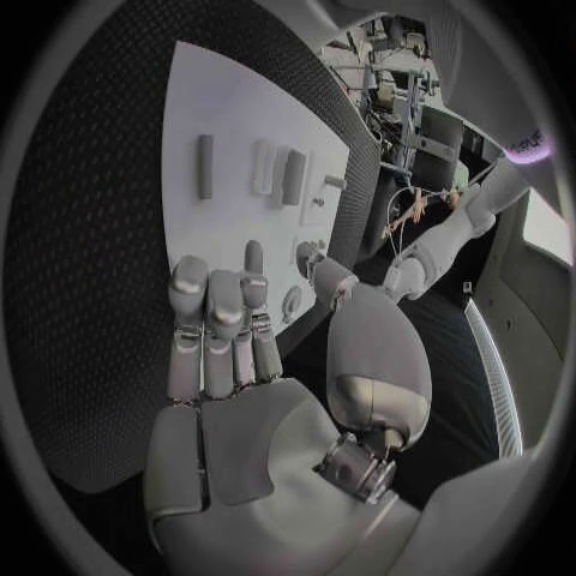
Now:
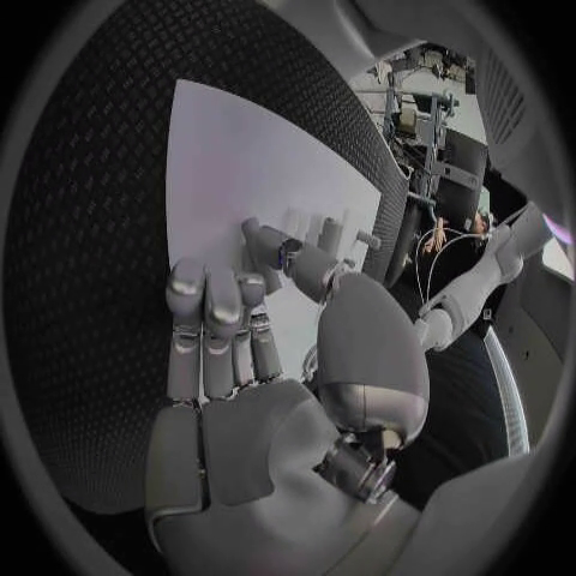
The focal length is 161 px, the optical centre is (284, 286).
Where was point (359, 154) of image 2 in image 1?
[326, 110]
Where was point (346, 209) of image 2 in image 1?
[312, 152]
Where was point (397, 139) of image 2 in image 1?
[375, 114]
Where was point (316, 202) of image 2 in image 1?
[286, 140]
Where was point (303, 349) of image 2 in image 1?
[282, 285]
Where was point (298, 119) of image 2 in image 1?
[271, 76]
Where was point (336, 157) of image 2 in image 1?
[304, 108]
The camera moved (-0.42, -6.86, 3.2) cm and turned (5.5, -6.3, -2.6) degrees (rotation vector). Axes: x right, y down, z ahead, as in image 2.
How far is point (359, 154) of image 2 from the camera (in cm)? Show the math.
In image 1: (326, 110)
Lens distortion: too large to triangulate
Depth by eye ≈ 20.5 cm
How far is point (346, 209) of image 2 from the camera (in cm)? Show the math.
In image 1: (312, 152)
Lens distortion: too large to triangulate
Depth by eye ≈ 22.4 cm
